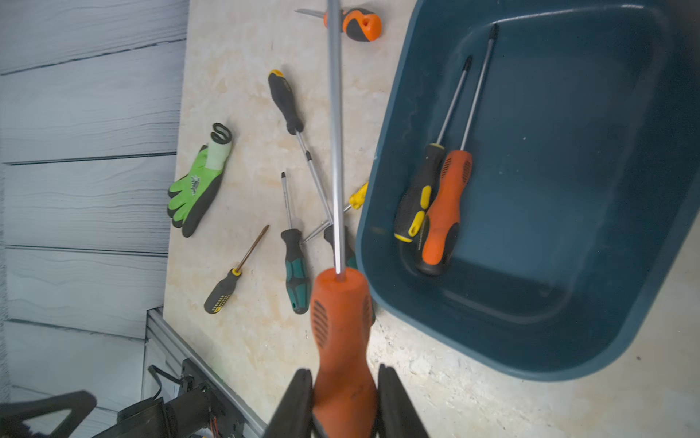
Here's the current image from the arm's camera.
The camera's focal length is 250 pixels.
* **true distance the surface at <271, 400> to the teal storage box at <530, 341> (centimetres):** 34.9
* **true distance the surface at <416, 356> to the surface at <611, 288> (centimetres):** 15.7
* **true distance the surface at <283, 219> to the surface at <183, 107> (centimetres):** 35.8
